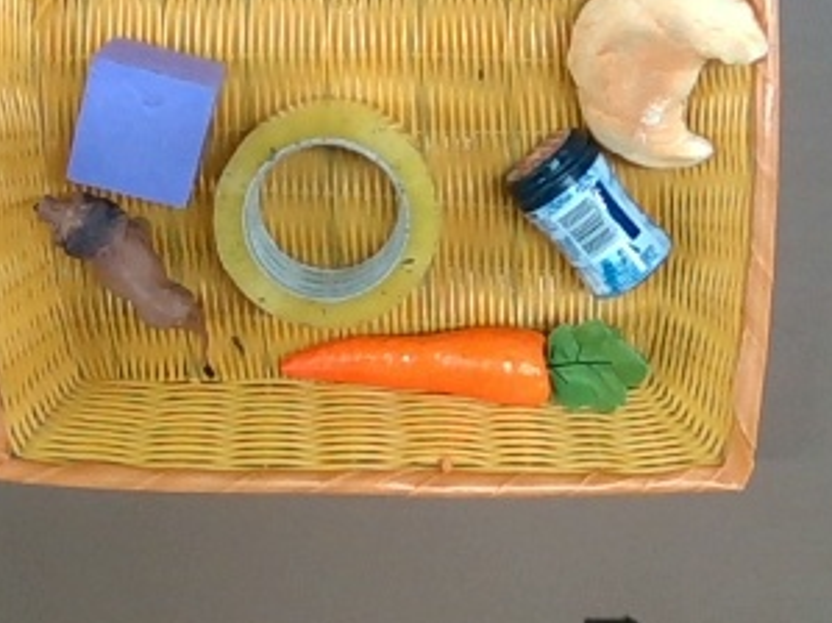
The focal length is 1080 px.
the brown basket distance from lens ... 550 millimeters
the purple block distance from lens ... 496 millimeters
the tape distance from lens ... 540 millimeters
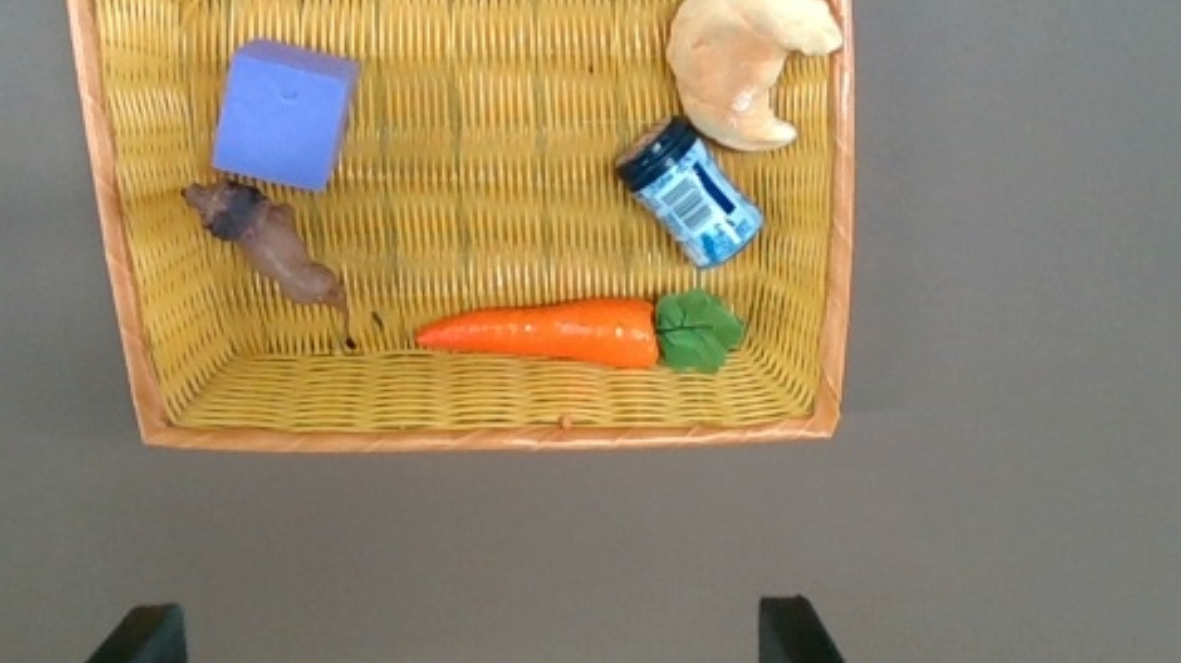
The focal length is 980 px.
the purple block distance from lens ... 490 millimeters
the brown basket distance from lens ... 549 millimeters
